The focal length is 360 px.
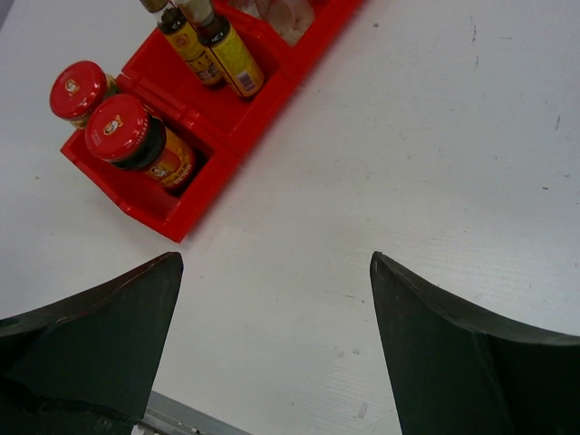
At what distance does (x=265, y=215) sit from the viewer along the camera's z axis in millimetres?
408

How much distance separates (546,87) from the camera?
353 millimetres

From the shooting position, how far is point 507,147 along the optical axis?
34.9 centimetres

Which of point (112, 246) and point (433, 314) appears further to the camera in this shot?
point (112, 246)

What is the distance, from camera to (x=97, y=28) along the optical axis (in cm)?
58.8

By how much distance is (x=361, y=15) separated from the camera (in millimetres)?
441

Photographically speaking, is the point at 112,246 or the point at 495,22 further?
the point at 112,246

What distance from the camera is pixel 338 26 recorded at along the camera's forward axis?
1.368 feet

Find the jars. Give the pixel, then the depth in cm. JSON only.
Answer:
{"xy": [136, 140], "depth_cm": 31.8}

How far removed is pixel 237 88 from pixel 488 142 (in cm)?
28.3

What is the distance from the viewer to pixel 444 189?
35.7cm

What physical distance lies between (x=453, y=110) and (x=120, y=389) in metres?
0.392

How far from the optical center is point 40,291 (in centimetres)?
47.8

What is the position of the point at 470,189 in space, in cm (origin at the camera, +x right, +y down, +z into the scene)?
(17.9, -3.3, 34.9)

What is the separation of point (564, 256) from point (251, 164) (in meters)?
0.330

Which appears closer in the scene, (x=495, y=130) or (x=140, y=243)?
(x=495, y=130)

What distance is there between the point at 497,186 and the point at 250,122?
26.5 cm

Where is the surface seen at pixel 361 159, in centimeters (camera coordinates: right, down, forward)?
(7.8, -6.9, 39.2)
